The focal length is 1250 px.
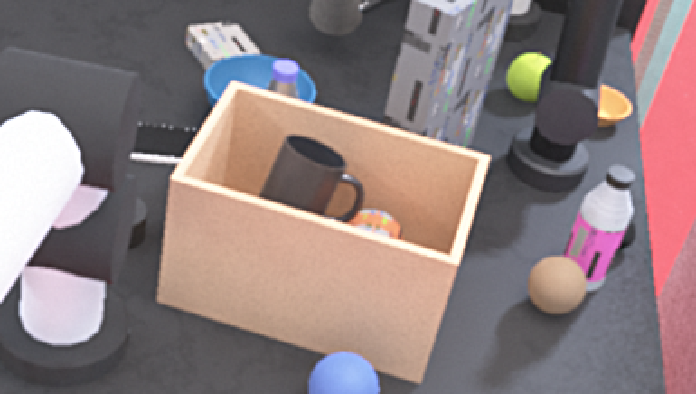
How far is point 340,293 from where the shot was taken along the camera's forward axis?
1291 millimetres

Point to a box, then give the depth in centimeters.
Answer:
(452, 47), 143.7 centimeters

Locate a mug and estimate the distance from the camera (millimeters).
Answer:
(308,178), 1356 millimeters

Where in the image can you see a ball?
(557, 284)

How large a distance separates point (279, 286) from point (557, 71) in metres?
0.51

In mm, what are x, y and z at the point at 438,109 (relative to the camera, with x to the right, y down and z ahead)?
(106, -103, 1495)

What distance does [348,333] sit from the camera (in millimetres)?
1319

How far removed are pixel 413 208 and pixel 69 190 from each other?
19.89 inches

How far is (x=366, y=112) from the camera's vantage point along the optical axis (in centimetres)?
173.0

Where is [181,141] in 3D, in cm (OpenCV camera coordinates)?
(-21.0, -6.9, 158.7)

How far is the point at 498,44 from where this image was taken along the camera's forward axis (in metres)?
1.59

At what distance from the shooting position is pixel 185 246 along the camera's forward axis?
1306mm

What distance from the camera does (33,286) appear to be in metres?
1.20

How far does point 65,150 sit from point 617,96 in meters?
1.02

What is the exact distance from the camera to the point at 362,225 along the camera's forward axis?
4.549ft

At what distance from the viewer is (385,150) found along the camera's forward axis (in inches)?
55.51
